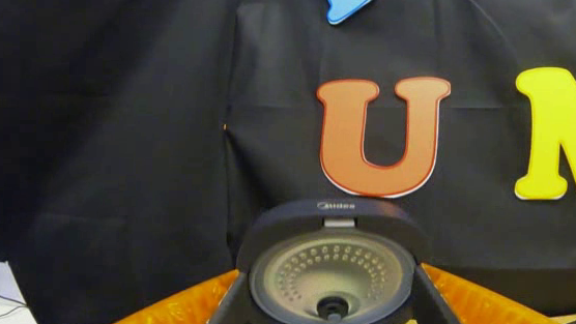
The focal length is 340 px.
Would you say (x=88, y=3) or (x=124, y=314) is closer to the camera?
(x=88, y=3)

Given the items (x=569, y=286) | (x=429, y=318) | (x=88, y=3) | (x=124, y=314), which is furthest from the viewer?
(x=124, y=314)

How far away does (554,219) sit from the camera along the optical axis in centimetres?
45.9

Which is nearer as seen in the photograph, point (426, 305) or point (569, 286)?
point (426, 305)

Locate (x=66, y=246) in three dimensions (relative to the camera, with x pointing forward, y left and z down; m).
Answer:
(0.704, 0.596, 0.266)

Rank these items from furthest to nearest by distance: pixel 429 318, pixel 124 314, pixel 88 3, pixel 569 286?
1. pixel 124 314
2. pixel 88 3
3. pixel 569 286
4. pixel 429 318

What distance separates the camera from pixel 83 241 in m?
0.725

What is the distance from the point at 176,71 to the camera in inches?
31.92

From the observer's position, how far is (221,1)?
0.856m

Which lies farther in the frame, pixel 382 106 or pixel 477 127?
pixel 382 106

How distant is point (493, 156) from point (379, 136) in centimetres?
24.5

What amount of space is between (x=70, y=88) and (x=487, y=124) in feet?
3.076

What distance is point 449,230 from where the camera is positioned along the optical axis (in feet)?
1.909

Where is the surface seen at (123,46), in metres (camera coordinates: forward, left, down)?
(0.719, 0.433, -0.321)

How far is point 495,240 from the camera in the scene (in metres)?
0.528

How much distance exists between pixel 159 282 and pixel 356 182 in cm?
62.1

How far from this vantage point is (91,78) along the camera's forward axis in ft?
2.262

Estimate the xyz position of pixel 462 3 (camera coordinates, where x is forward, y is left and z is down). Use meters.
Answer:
(0.550, -0.365, -0.383)

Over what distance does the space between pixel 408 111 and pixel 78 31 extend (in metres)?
0.814

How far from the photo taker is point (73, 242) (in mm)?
712

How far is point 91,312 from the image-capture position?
72.3 cm

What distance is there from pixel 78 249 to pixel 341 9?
99.1cm

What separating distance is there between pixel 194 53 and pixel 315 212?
2.365 feet
